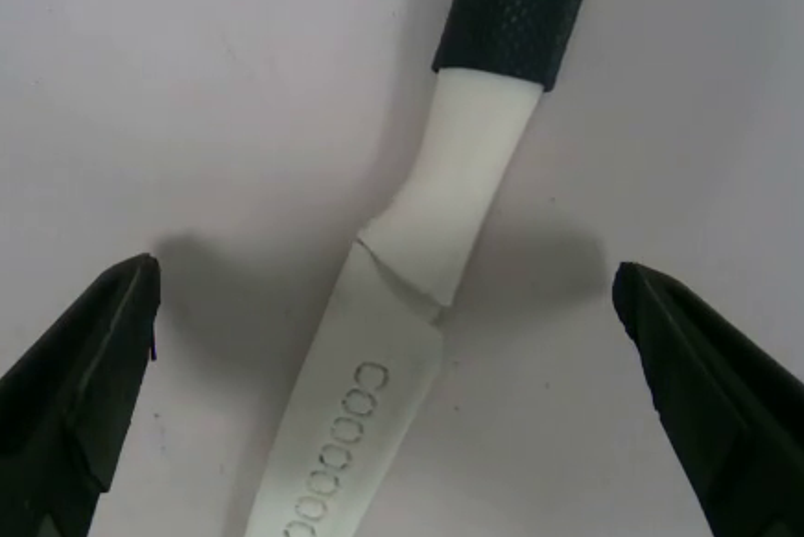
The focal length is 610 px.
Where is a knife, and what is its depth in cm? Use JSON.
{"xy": [375, 355], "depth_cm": 13.5}
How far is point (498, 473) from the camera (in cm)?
15.2
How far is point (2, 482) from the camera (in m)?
0.070
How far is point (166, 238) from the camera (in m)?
0.139
